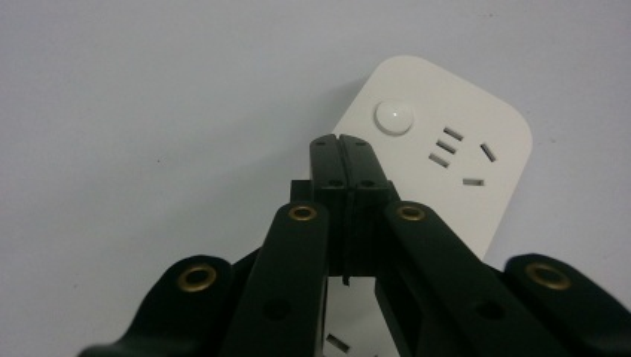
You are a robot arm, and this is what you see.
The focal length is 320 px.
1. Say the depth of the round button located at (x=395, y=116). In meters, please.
0.124 m.
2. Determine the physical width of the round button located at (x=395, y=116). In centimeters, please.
1.5 cm.
